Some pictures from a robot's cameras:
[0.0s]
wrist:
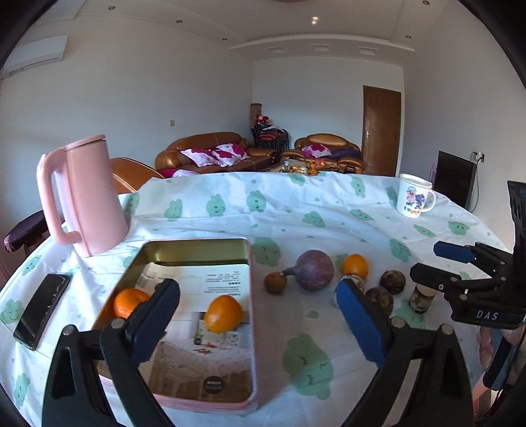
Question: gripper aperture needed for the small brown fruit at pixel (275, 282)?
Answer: ~0.027 m

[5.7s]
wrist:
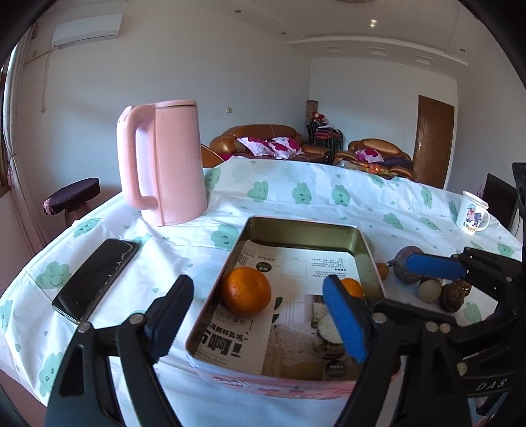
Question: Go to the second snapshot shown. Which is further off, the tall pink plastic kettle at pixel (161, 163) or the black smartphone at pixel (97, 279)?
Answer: the tall pink plastic kettle

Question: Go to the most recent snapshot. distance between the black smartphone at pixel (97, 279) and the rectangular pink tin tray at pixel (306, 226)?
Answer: ~0.284 m

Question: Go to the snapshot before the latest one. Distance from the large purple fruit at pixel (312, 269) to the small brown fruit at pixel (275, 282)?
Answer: ~0.046 m

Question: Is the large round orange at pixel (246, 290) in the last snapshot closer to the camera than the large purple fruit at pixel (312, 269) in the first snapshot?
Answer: yes

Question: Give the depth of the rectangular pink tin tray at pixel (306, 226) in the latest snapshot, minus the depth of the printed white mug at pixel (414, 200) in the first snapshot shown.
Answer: -0.129 m

